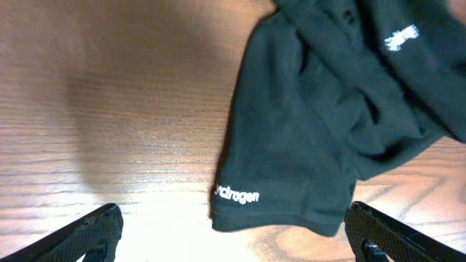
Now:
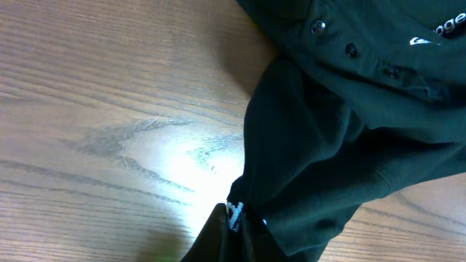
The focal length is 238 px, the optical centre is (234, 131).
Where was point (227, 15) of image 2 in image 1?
[152, 86]
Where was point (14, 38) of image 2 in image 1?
out of view
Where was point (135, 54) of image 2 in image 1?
[16, 152]
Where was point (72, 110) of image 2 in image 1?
out of view
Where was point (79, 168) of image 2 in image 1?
out of view
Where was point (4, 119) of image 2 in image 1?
out of view
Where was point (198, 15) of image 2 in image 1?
[112, 89]
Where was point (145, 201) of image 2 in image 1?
out of view
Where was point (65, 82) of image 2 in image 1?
out of view
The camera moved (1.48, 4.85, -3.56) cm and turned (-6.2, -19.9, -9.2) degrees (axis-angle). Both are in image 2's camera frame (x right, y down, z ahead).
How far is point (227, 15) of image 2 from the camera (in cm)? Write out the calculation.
Same point in image 1: (152, 86)
Lens distortion: small
Corrected for the turn = (152, 86) rotated by (6.2, 19.9, 9.2) degrees = (246, 56)
Shift in y = 56 − 15 = 41 px
Pixels from centre = 56 − 131 = -75 px
Depth = (focal length × move down − pixels from centre × move ahead) / shift = (238 × 4.85 − (-75) × (-3.56)) / 41 = (1154.3 − 267) / 41 = 887.3 / 41 = 21.6 cm
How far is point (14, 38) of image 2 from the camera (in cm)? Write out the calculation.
Same point in image 1: out of view, so can't triangulate
Depth ≈ 20.7 cm
